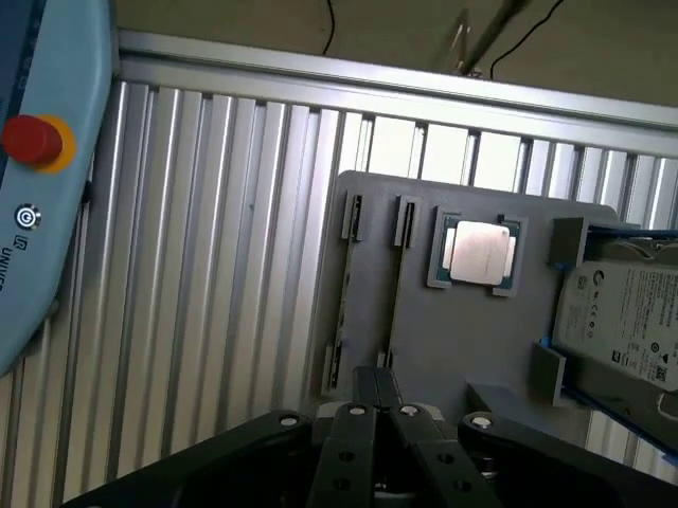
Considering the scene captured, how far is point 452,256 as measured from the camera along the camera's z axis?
292 mm

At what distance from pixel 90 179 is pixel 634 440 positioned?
0.46m

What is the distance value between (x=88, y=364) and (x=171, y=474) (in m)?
0.28

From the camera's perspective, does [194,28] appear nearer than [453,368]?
No

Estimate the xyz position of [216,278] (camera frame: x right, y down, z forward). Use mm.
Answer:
(-91, 15, 312)

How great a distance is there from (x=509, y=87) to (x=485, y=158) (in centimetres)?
5.4

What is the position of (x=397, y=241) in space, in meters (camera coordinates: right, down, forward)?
(0.040, -0.012, 0.282)

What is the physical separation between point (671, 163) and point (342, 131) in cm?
24.8

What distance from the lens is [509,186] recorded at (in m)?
0.31

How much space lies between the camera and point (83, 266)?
0.31m

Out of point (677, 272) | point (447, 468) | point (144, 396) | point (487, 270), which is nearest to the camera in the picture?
point (447, 468)

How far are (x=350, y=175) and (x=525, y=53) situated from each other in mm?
1101

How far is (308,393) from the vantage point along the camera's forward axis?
31.5 centimetres

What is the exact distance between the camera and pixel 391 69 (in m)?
0.30

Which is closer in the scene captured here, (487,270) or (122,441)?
(487,270)

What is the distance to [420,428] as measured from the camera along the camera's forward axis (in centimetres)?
10.0

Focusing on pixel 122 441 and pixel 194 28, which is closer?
pixel 122 441

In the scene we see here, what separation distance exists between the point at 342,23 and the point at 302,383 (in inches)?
42.21

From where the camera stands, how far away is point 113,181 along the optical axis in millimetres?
308

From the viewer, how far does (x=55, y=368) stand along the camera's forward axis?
1.034 ft

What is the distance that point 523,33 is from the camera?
1.14m

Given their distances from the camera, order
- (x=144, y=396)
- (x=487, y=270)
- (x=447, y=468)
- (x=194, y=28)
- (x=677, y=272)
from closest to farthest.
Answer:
1. (x=447, y=468)
2. (x=677, y=272)
3. (x=487, y=270)
4. (x=144, y=396)
5. (x=194, y=28)

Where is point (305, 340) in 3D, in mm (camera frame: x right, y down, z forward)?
(-24, 61, 313)
